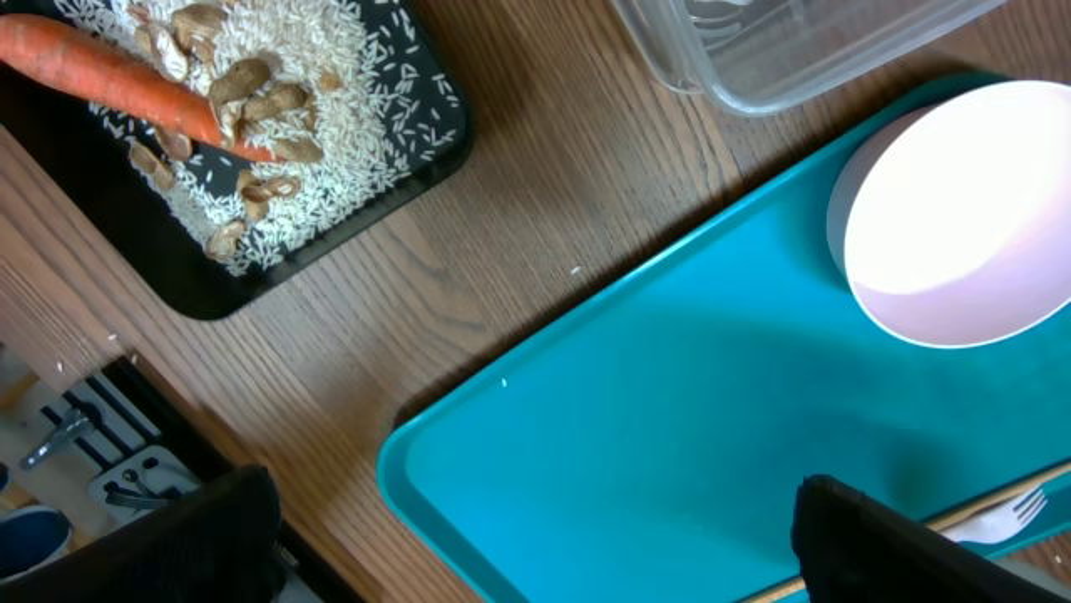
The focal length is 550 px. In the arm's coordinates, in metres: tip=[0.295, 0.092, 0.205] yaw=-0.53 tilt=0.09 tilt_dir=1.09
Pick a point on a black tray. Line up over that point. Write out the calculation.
Black tray: pixel (46, 118)
Spot straight below the gripper: (539, 223)
Gap right in the picture ≈ -0.251 m
Gap up in the picture ≈ 0.054 m
Picture right, in the arm's axes = (cos(yaw), sin(yaw)) = (cos(-0.53), sin(-0.53)) = (0.863, -0.506)
Picture up, in the arm's axes = (-sin(yaw), cos(yaw)) = (0.506, 0.863)
Move = gap right × picture right + gap up × picture up = -0.251 × (0.863, -0.506) + 0.054 × (0.506, 0.863) = (-0.189, 0.174) m
Target = tip + move = (0.295, 0.092) + (-0.189, 0.174) = (0.106, 0.266) m
Distance to move = √((-0.189)² + 0.174²) = 0.257 m
Lined up already (within 0.02 m)? 0.257 ≥ 0.02, so no
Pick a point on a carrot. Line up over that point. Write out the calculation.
Carrot: pixel (54, 52)
Spot straight below the gripper: (539, 223)
Gap right in the picture ≈ -0.221 m
Gap up in the picture ≈ 0.083 m
Picture right, in the arm's axes = (cos(yaw), sin(yaw)) = (cos(-0.53), sin(-0.53)) = (0.863, -0.506)
Picture up, in the arm's axes = (-sin(yaw), cos(yaw)) = (0.506, 0.863)
Move = gap right × picture right + gap up × picture up = -0.221 × (0.863, -0.506) + 0.083 × (0.506, 0.863) = (-0.149, 0.183) m
Target = tip + move = (0.295, 0.092) + (-0.149, 0.183) = (0.146, 0.275) m
Distance to move = √((-0.149)² + 0.183²) = 0.236 m
Lined up already (within 0.02 m)? 0.236 ≥ 0.02, so no
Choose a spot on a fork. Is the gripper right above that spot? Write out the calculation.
Fork: pixel (988, 528)
Spot straight below the gripper: (539, 223)
Gap right in the picture ≈ 0.294 m
Gap up in the picture ≈ -0.195 m
Picture right, in the arm's axes = (cos(yaw), sin(yaw)) = (cos(-0.53), sin(-0.53)) = (0.863, -0.506)
Picture up, in the arm's axes = (-sin(yaw), cos(yaw)) = (0.506, 0.863)
Move = gap right × picture right + gap up × picture up = 0.294 × (0.863, -0.506) + (-0.195) × (0.506, 0.863) = (0.155, -0.317) m
Target = tip + move = (0.295, 0.092) + (0.155, -0.317) = (0.450, -0.225) m
Distance to move = √(0.155² + (-0.317)²) = 0.353 m
Lined up (within 0.02 m)? 0.353 ≥ 0.02, so no
